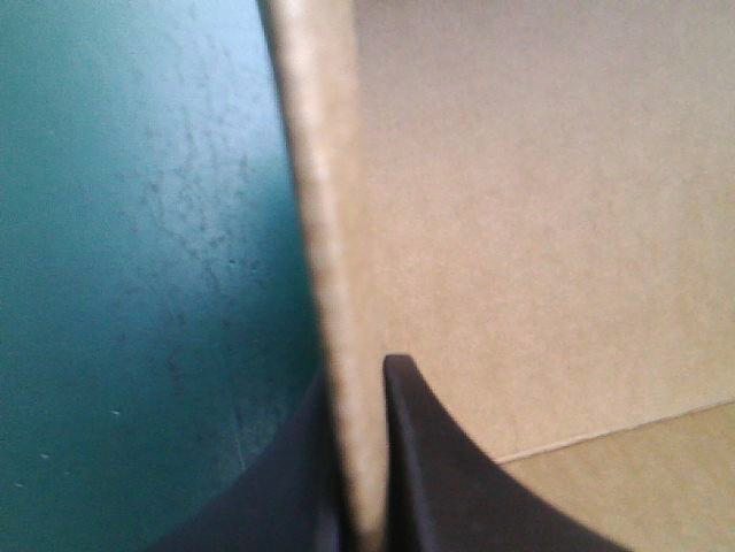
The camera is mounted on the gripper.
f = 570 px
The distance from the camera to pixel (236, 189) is 25 centimetres.
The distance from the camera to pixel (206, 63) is 26 centimetres.
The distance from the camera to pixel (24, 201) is 23 centimetres.
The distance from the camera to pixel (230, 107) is 26 centimetres.
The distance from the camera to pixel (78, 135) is 24 centimetres.
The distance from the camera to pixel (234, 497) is 7 centimetres.
